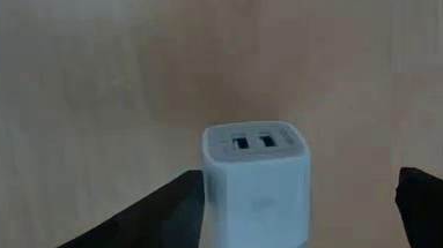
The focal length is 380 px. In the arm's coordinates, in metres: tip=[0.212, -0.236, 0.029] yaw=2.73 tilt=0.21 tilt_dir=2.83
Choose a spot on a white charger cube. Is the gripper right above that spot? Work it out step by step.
White charger cube: at (258, 197)
Going straight down, the gripper lands at: (298, 177)
Gap right in the image ≈ -0.012 m
Gap up in the image ≈ -0.004 m
Image right, in the arm's axes = (cos(yaw), sin(yaw)) = (cos(2.73), sin(2.73)) = (-0.916, 0.400)
Image up, in the arm's axes = (-sin(yaw), cos(yaw)) = (-0.400, -0.916)
Move = gap right · image right + gap up · image up = -0.012 · (-0.916, 0.400) + (-0.004) · (-0.400, -0.916) = (0.013, -0.001) m
Target = tip + move = (0.212, -0.236) + (0.013, -0.001) = (0.225, -0.237) m
Length of the move = √(0.013² + (-0.001)²) = 0.013 m
Lined up (within 0.02 m)? 0.013 < 0.02, so yes
